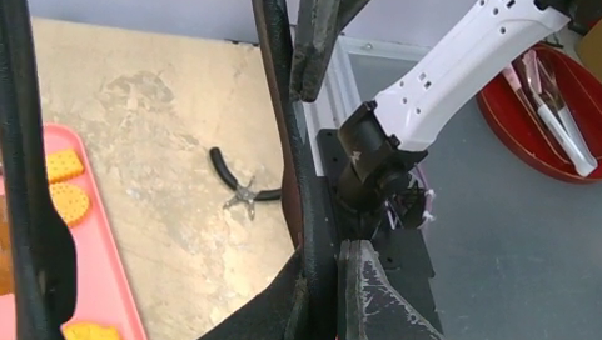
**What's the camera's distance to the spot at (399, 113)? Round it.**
about 51cm

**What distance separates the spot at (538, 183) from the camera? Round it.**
about 78cm

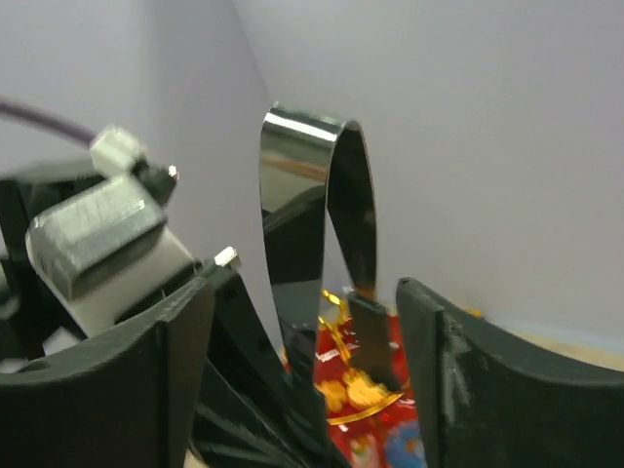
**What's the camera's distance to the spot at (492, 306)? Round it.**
about 78cm

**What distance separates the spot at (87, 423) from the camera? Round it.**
about 7cm

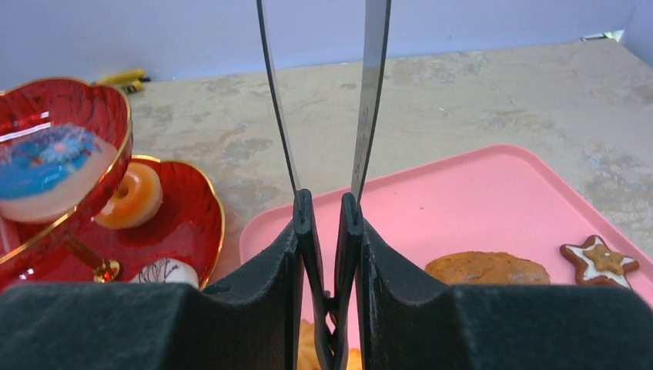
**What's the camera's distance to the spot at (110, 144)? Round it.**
about 22cm

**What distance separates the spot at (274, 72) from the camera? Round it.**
about 53cm

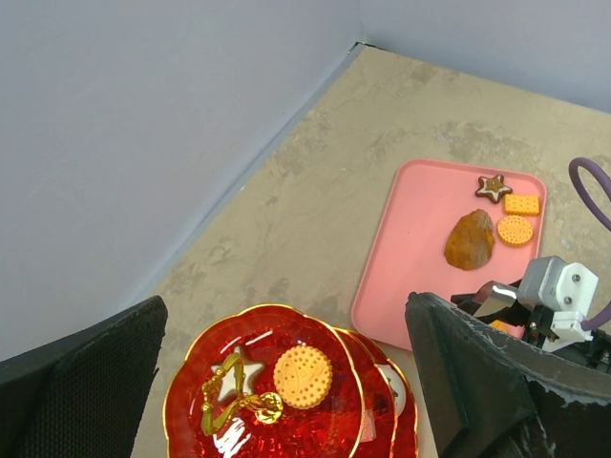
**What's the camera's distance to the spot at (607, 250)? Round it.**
about 54cm

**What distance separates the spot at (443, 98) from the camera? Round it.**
about 73cm

